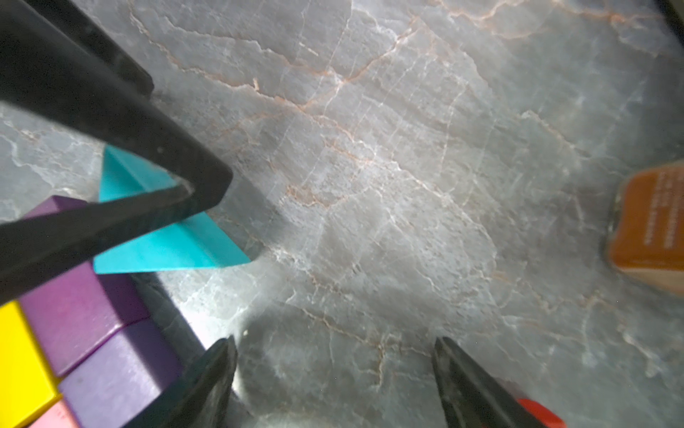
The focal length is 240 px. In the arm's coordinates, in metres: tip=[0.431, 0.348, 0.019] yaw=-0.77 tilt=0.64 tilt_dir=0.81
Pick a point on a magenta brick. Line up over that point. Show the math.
Magenta brick: pixel (84, 305)
Where the gripper would land: (336, 345)
Error right in the picture ≈ -0.096 m
Error up in the picture ≈ 0.016 m
Picture right, in the arm's axes = (cos(yaw), sin(yaw)) = (cos(-0.77), sin(-0.77)) = (0.718, -0.696)
Picture up, in the arm's axes = (-sin(yaw), cos(yaw)) = (0.696, 0.718)
Move = error right * picture right + error up * picture up = -0.096 * (0.718, -0.696) + 0.016 * (0.696, 0.718) = (-0.058, 0.078) m
Goal = tip + move = (0.431, 0.348) + (-0.058, 0.078) = (0.373, 0.426) m
Length of the move = sqrt((-0.058)^2 + 0.078^2) = 0.097 m
Lined up already (within 0.02 m)? 0.097 >= 0.02, so no
